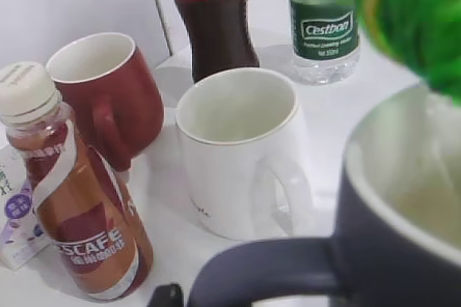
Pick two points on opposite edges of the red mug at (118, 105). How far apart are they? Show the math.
True size: about 11.1 cm
Endpoints: (81, 38), (144, 150)
Size in pixels = sqrt((144 - 81)^2 + (150 - 38)^2) = 129 px
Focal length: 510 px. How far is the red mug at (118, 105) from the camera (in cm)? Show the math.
Depth = focal length * true size / size in pixels = 510 * 11.1 / 129 = 43.9 cm
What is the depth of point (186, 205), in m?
0.391
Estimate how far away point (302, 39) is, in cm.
43.9
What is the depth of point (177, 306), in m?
0.104
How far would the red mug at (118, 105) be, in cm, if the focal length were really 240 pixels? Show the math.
Depth = focal length * true size / size in pixels = 240 * 11.1 / 129 = 20.7 cm
